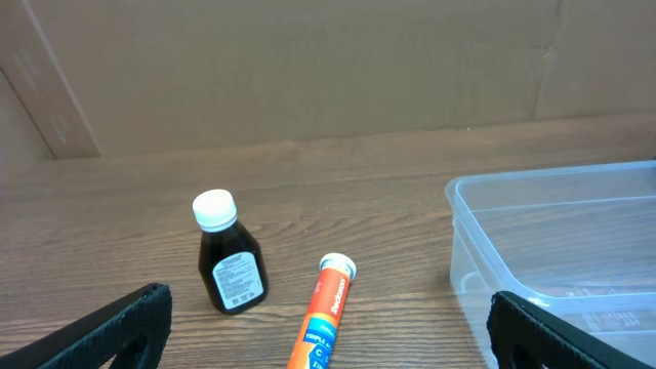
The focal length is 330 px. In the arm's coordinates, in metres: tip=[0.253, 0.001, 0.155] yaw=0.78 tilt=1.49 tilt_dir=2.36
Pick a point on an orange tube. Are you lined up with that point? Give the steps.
Orange tube: at (318, 334)
Where the gripper would land if lowered vertically: below the picture
Offset right in the picture: about -0.017 m
Offset up in the picture: about 0.087 m
Picture right, in the arm's axes = (cos(yaw), sin(yaw)) = (cos(0.78), sin(0.78)) = (0.711, 0.703)
Picture up, in the arm's axes = (-sin(yaw), cos(yaw)) = (-0.703, 0.711)
Move = offset right * picture right + offset up * picture up = -0.017 * (0.711, 0.703) + 0.087 * (-0.703, 0.711) = (-0.073, 0.050) m
Target = tip + move = (0.253, 0.001) + (-0.073, 0.050) = (0.180, 0.051) m
Length of the move = sqrt((-0.073)^2 + 0.050^2) = 0.088 m
Lined up (within 0.02 m)? 0.088 >= 0.02, so no
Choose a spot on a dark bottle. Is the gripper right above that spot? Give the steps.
Dark bottle: at (231, 262)
Where the gripper would land if lowered vertically: below the picture
Offset right in the picture: about -0.086 m
Offset up in the picture: about 0.133 m
Picture right, in the arm's axes = (cos(yaw), sin(yaw)) = (cos(0.78), sin(0.78)) = (0.711, 0.703)
Picture up, in the arm's axes = (-sin(yaw), cos(yaw)) = (-0.703, 0.711)
Move = offset right * picture right + offset up * picture up = -0.086 * (0.711, 0.703) + 0.133 * (-0.703, 0.711) = (-0.155, 0.034) m
Target = tip + move = (0.253, 0.001) + (-0.155, 0.034) = (0.098, 0.035) m
Length of the move = sqrt((-0.155)^2 + 0.034^2) = 0.159 m
Lined up (within 0.02 m)? 0.159 >= 0.02, so no
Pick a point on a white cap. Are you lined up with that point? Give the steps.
White cap: at (215, 209)
Where the gripper would land if lowered vertically: below the picture
Offset right in the picture: about -0.090 m
Offset up in the picture: about 0.142 m
Picture right, in the arm's axes = (cos(yaw), sin(yaw)) = (cos(0.78), sin(0.78)) = (0.711, 0.703)
Picture up, in the arm's axes = (-sin(yaw), cos(yaw)) = (-0.703, 0.711)
Move = offset right * picture right + offset up * picture up = -0.090 * (0.711, 0.703) + 0.142 * (-0.703, 0.711) = (-0.164, 0.038) m
Target = tip + move = (0.253, 0.001) + (-0.164, 0.038) = (0.089, 0.039) m
Length of the move = sqrt((-0.164)^2 + 0.038^2) = 0.168 m
Lined up (within 0.02 m)? 0.168 >= 0.02, so no
